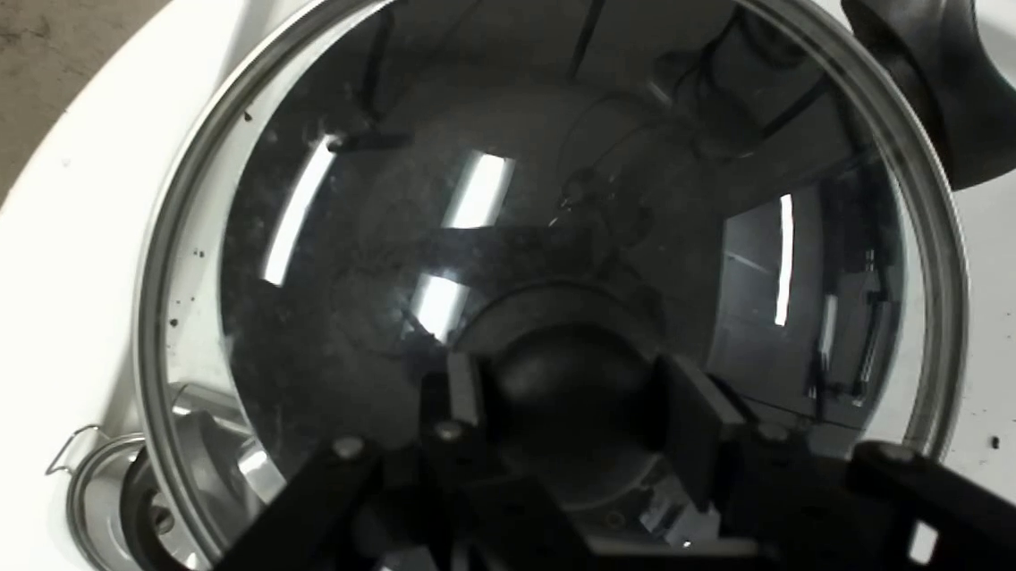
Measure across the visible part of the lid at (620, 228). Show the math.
Physical span ~ 25.0 cm
Edge pixels: (139, 300), (944, 181)
Apparent span = sqrt((944 - 139)**2 + (300 - 181)**2) = 814 px
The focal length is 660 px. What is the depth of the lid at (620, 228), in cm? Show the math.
Distance = focal length * physical span / apparent span = 660 * 25.0 / 814 = 20.3 cm
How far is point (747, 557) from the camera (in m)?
0.097
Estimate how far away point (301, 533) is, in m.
0.096
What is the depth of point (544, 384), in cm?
15.6
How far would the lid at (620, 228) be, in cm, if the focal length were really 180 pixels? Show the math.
Distance = focal length * physical span / apparent span = 180 * 25.0 / 814 = 5.5 cm
